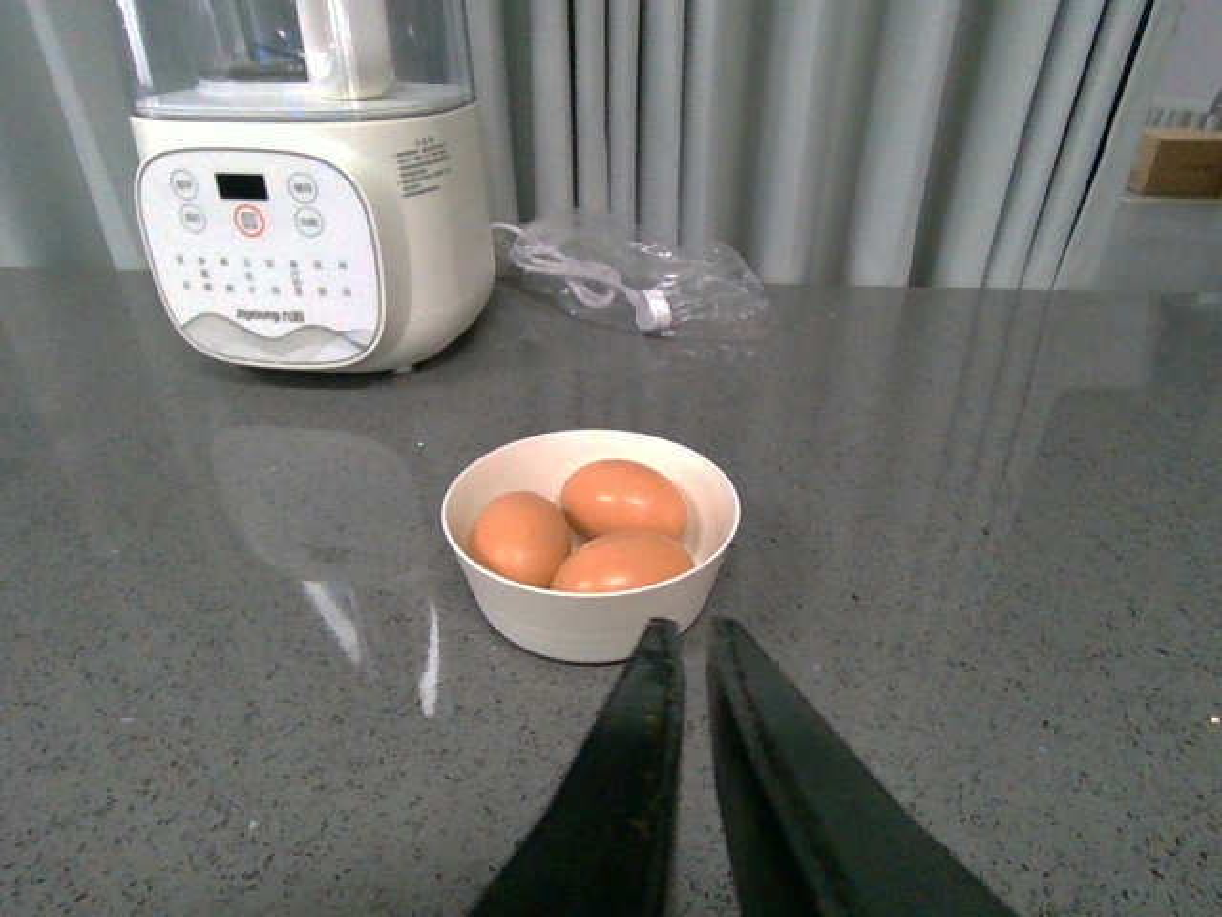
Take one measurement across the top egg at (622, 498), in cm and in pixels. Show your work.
Physical span ~ 5.4 cm
Endpoints: (560, 498), (682, 498)
Span in pixels = 682 - 560 = 122 px
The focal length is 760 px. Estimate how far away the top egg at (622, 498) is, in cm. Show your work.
Depth = focal length * physical span / span in pixels = 760 * 5.4 / 122 = 33.6 cm
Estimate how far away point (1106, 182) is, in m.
0.666
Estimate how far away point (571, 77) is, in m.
0.645
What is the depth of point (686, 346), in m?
0.588
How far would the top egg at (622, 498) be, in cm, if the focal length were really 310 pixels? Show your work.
Depth = focal length * physical span / span in pixels = 310 * 5.4 / 122 = 13.7 cm
